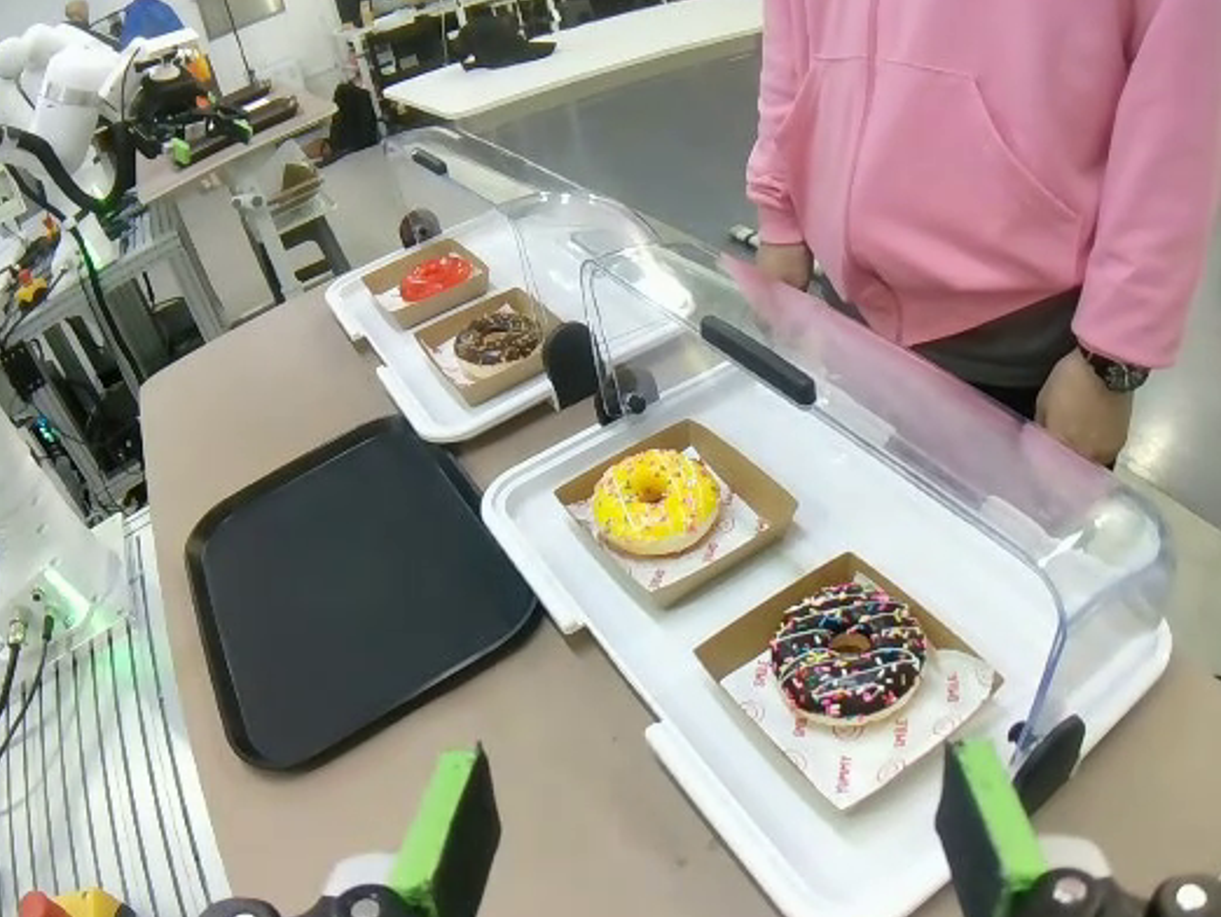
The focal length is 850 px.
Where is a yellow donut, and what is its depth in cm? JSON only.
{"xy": [653, 506], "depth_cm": 62.3}
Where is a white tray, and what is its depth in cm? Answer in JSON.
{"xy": [847, 876], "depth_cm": 41.1}
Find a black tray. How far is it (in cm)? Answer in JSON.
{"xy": [352, 583], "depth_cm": 69.0}
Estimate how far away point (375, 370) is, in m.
0.96
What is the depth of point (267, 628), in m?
0.67
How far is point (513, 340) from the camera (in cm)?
87.8
